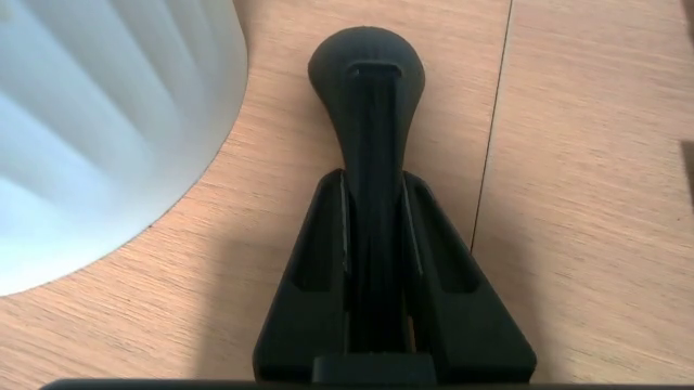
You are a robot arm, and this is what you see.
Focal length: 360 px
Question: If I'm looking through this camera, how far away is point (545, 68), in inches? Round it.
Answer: around 6 inches

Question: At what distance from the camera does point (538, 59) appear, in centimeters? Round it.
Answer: around 15 centimeters

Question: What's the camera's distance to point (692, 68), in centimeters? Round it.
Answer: around 15 centimeters

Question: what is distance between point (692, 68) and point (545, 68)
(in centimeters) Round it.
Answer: around 6 centimeters

